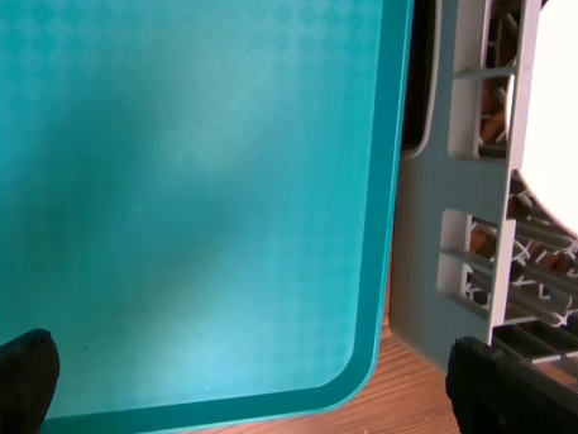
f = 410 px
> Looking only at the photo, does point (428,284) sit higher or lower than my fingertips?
Higher
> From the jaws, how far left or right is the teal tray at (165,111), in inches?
Left by 2.4 in
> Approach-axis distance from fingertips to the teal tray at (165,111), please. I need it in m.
About 0.206 m
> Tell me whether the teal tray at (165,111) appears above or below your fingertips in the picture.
Above
